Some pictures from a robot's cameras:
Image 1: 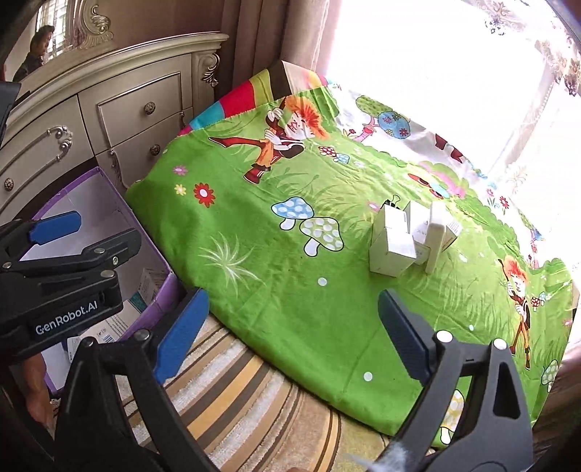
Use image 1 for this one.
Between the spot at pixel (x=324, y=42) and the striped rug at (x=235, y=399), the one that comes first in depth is the striped rug at (x=235, y=399).
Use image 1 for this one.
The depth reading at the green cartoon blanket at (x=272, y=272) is 228 mm.
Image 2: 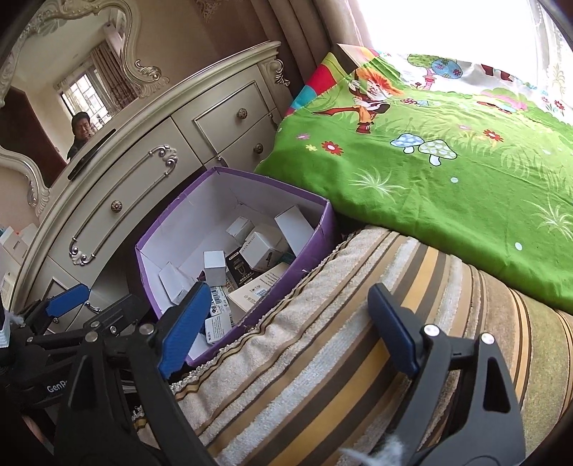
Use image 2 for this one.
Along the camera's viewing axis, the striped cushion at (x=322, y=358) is 97 mm out.
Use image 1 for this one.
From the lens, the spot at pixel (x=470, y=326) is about 212 mm away.
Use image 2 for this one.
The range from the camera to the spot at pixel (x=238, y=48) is 674 mm.
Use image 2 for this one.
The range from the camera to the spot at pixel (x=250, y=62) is 453 mm.
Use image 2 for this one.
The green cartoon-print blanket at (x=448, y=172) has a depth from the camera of 216 mm.
